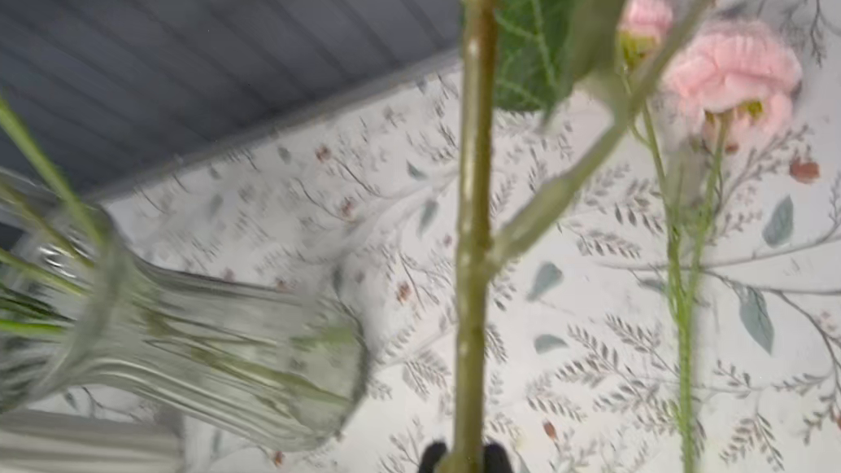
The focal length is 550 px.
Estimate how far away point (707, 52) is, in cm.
33.9
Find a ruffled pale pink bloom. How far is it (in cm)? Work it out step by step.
Location: (733, 74)
Edges: (692, 39), (786, 126)
Size in the image = √((786 − 692)² + (126 − 39)²) = 128 px
Real size ≈ 7.7 cm
Depth = focal length × real size / size in the image = 550 × 7.7 / 128 = 33.1 cm
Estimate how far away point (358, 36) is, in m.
0.53
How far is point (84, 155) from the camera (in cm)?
68.9
